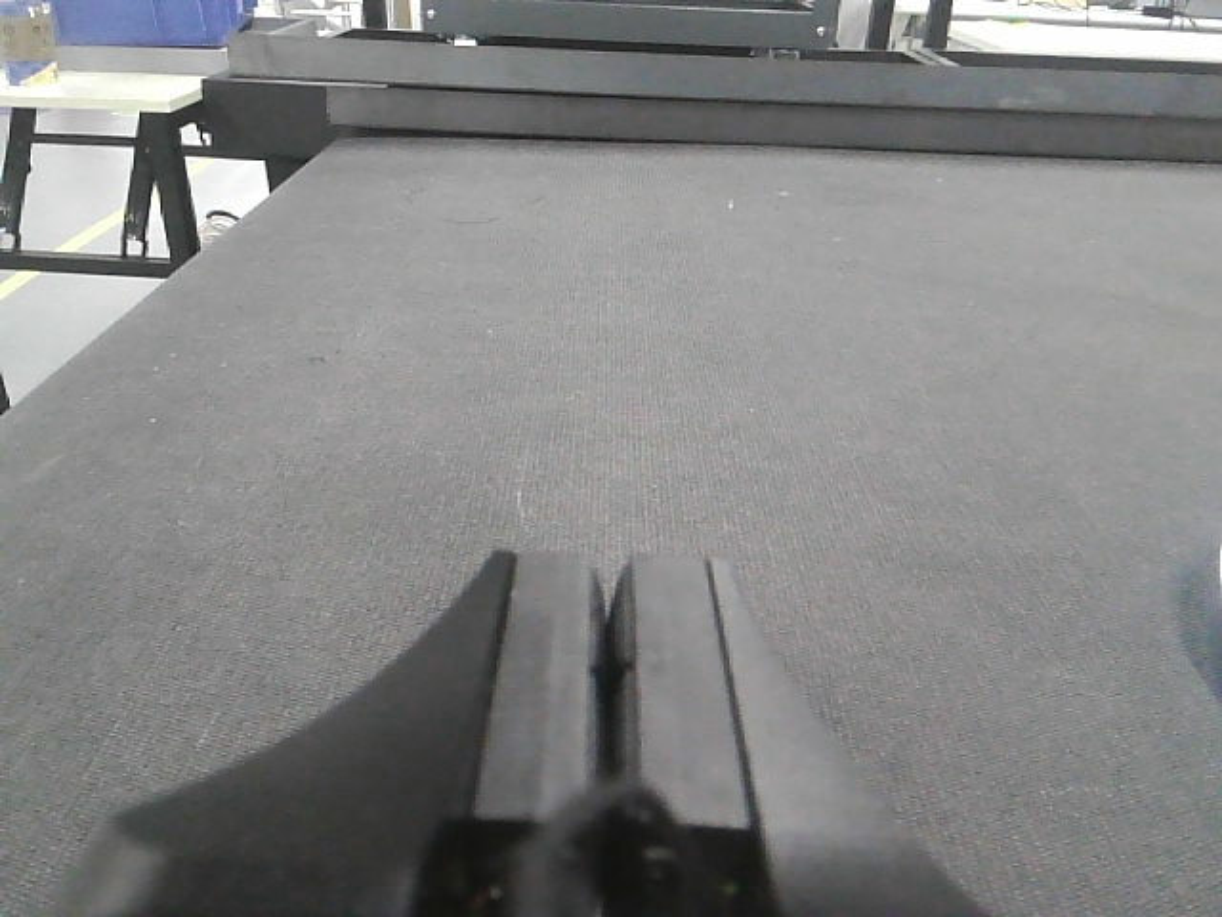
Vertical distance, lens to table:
19 cm
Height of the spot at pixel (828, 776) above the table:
13 cm
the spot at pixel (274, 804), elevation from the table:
14 cm
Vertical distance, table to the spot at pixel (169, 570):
0 cm
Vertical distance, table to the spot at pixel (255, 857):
14 cm
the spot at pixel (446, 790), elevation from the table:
14 cm
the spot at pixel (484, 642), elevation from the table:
13 cm
